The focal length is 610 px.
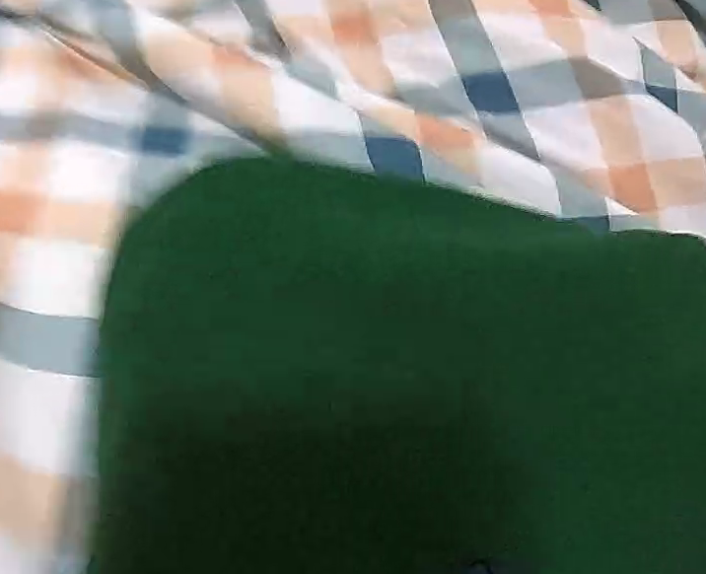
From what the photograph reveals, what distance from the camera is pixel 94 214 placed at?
0.815 feet

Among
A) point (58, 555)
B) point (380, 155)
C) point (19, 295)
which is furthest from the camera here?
point (380, 155)

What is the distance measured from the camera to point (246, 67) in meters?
0.322

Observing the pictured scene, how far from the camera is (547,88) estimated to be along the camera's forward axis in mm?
352

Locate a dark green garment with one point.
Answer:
(407, 466)

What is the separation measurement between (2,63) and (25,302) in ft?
0.630

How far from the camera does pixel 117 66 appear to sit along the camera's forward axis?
0.323 meters

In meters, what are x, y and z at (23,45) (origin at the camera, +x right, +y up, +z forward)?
(-0.197, 0.163, 0.322)

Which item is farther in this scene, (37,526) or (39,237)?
(39,237)

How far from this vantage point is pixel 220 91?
0.316 meters

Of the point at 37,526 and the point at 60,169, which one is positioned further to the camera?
the point at 60,169

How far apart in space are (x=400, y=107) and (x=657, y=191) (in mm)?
165

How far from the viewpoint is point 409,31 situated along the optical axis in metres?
0.374

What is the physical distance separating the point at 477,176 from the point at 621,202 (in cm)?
9.6

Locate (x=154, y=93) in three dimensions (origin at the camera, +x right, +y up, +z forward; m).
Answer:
(-0.106, 0.113, 0.318)

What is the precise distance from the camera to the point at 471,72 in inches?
14.12

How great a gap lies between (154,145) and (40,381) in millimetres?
143

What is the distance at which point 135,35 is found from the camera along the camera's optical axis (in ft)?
1.066
